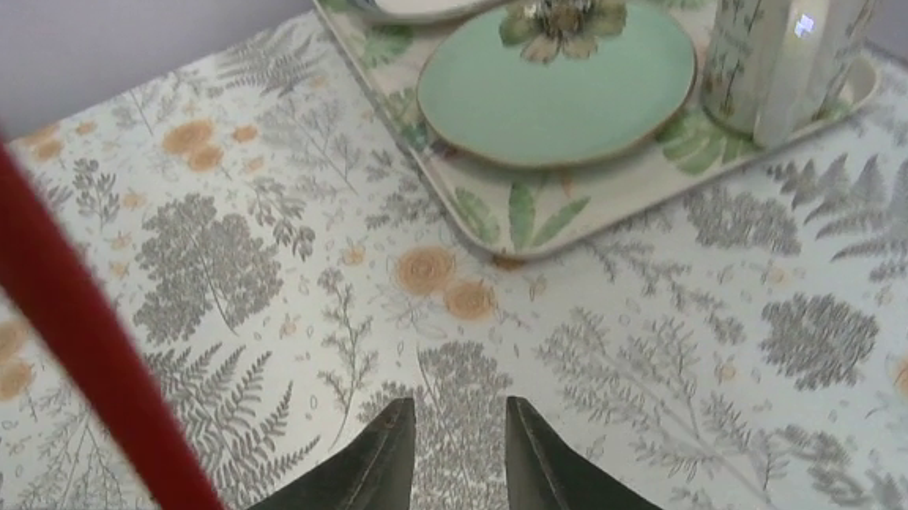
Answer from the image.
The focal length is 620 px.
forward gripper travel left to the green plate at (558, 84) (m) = 0.356
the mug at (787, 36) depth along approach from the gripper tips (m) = 0.240
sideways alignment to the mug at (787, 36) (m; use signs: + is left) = -0.167
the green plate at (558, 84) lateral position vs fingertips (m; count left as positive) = -0.070
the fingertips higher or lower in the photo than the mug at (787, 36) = lower
